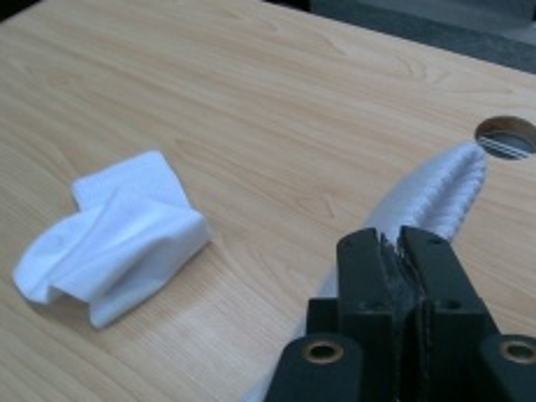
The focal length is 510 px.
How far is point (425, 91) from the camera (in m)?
0.423
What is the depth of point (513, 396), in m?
0.062
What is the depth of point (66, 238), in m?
0.332
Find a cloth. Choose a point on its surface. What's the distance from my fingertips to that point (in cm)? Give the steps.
Where the fingertips would meet: at (384, 270), depth ~ 11.2 cm
Cloth: at (114, 249), depth ~ 29.1 cm
Forward = object depth - fingertip depth = 29.1 - 11.2 = 17.9 cm
Right of the fingertips ~ -14.2 cm
Down from the fingertips ~ -0.2 cm
Distance = sqrt(forward**2 + right**2 + down**2) = sqrt(17.9**2 + (-14.2)**2 + (-0.2)**2) = 22.8 cm
